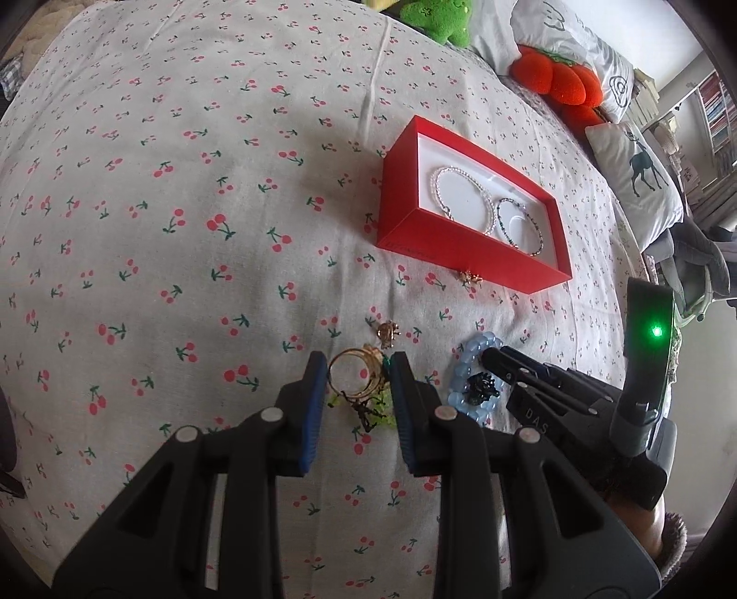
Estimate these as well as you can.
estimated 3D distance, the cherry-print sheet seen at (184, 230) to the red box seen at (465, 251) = 18cm
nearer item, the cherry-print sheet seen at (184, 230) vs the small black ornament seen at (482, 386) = The cherry-print sheet
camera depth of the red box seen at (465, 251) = 19cm
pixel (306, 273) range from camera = 17cm
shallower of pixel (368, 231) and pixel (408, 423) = Pixel (408, 423)
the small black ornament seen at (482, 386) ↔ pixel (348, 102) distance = 27cm
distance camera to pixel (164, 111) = 16cm
